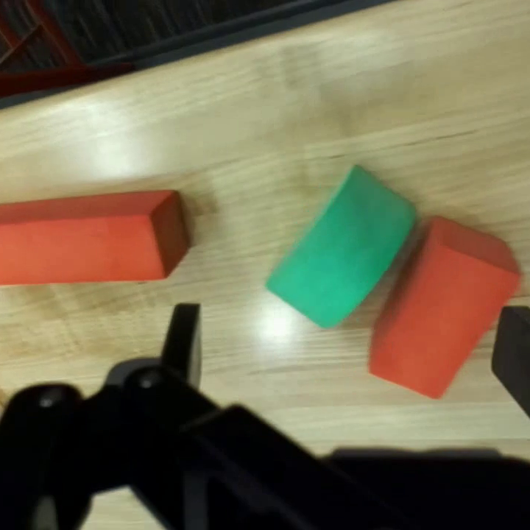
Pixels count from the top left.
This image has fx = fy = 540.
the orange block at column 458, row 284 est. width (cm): 4
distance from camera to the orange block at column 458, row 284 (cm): 23
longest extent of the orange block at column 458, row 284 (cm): 8
